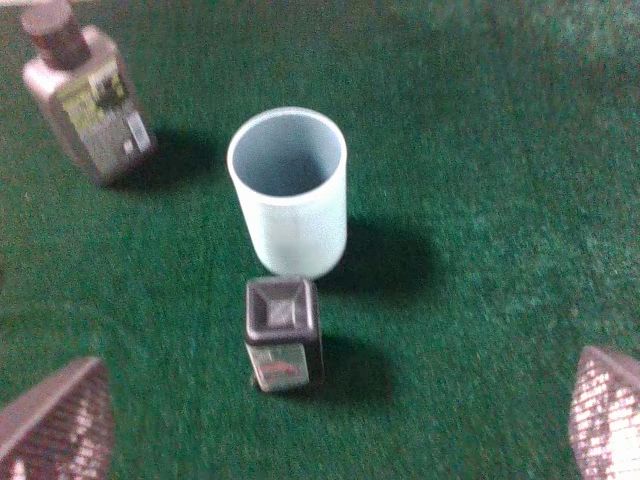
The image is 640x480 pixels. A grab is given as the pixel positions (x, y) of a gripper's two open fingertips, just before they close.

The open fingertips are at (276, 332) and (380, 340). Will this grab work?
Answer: No

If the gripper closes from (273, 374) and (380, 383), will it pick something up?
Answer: No

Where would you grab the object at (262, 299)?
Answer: [[231, 333], [338, 328]]

